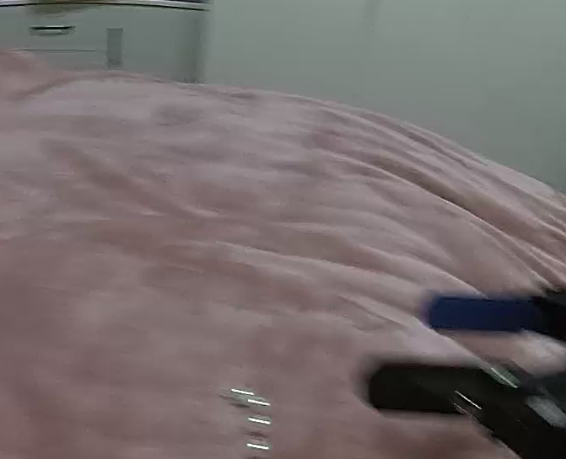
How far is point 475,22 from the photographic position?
1213 mm

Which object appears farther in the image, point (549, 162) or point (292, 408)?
point (549, 162)

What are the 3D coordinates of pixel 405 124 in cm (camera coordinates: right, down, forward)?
(19.8, -17.3, 80.2)

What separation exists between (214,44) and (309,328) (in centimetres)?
105.3

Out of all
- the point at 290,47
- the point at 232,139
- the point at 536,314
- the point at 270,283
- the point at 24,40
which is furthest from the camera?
the point at 24,40

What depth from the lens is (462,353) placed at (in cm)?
38.8

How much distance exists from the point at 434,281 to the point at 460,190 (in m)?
0.200

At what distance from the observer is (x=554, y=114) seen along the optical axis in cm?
131.3

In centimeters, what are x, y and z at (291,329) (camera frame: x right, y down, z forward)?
(0.6, 7.0, 36.3)

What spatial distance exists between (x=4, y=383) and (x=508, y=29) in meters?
1.386

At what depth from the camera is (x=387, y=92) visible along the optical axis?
1.319m

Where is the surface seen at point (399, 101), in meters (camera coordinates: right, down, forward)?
(0.318, -0.348, 1.332)

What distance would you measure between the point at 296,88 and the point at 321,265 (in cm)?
95.7

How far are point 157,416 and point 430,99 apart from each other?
1246mm

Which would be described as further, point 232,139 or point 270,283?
point 232,139

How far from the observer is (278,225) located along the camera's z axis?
1.581 feet

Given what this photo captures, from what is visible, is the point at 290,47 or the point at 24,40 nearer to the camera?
the point at 290,47

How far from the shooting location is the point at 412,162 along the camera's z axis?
25.63 inches

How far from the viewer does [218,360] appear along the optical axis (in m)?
0.322

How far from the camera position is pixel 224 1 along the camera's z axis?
120.1 cm

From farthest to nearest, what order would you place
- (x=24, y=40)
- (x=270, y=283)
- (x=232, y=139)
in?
1. (x=24, y=40)
2. (x=232, y=139)
3. (x=270, y=283)

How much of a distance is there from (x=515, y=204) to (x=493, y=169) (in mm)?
120

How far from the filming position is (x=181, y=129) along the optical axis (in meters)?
0.627
